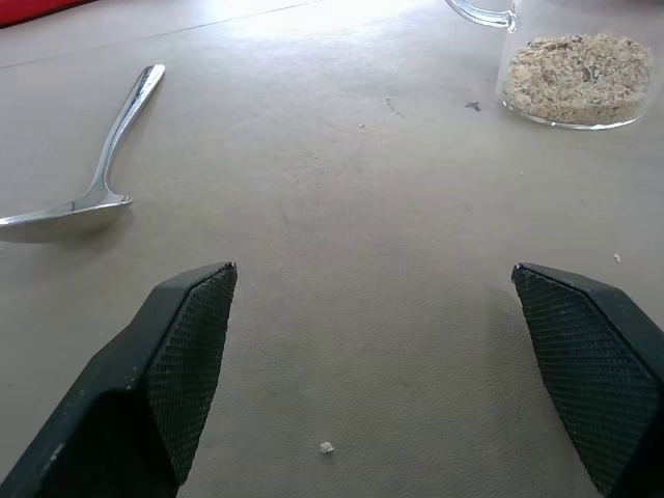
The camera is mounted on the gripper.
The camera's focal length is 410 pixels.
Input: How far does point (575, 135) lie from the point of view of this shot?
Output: About 0.166 metres
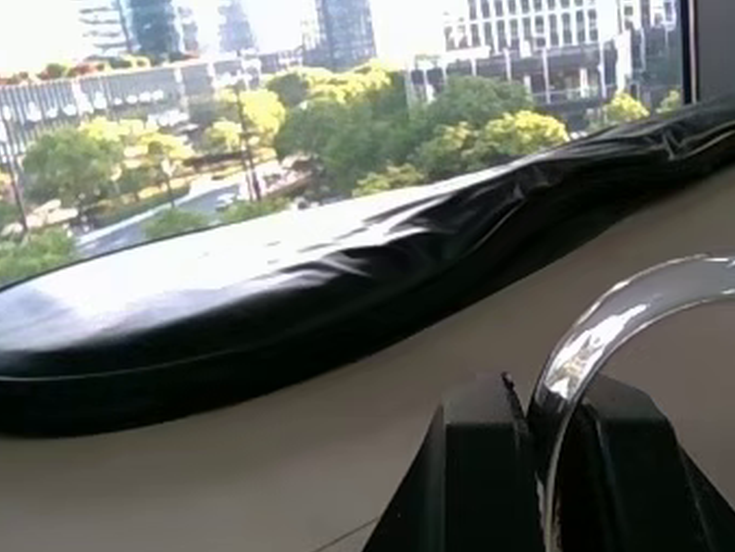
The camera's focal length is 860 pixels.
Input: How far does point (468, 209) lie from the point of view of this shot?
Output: About 0.391 metres
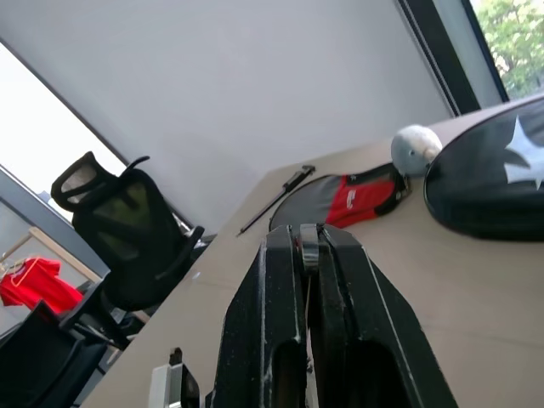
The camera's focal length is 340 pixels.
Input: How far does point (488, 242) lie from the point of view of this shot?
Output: About 0.348 metres
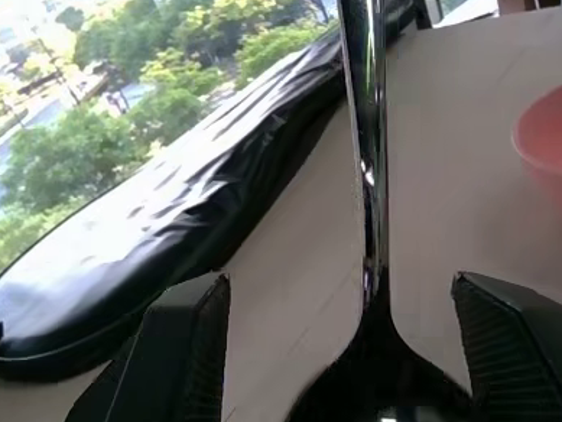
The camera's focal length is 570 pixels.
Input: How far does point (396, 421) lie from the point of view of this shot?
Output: About 0.096 metres
